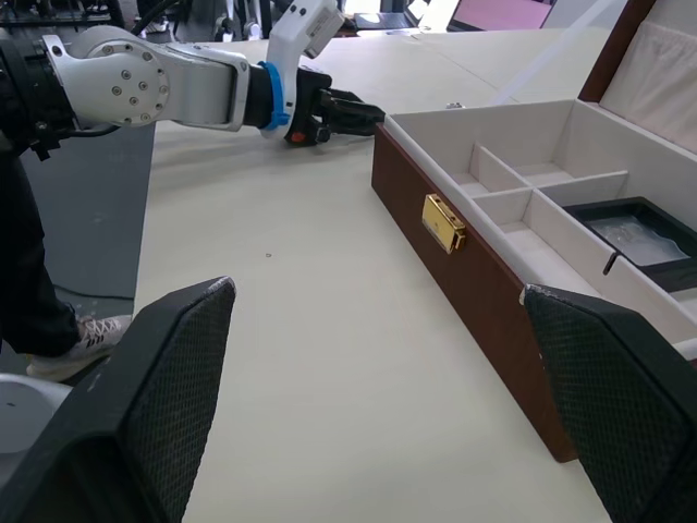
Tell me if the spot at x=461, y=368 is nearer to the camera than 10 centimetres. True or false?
false
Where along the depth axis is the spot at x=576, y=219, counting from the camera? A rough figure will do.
27 centimetres
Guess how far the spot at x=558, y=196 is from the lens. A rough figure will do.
28 centimetres
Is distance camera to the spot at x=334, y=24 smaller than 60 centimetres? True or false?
true
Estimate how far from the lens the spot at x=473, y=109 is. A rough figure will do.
31 centimetres
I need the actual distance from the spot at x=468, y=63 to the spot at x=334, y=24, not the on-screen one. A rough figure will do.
33 centimetres
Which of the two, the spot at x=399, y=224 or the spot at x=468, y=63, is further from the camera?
the spot at x=468, y=63
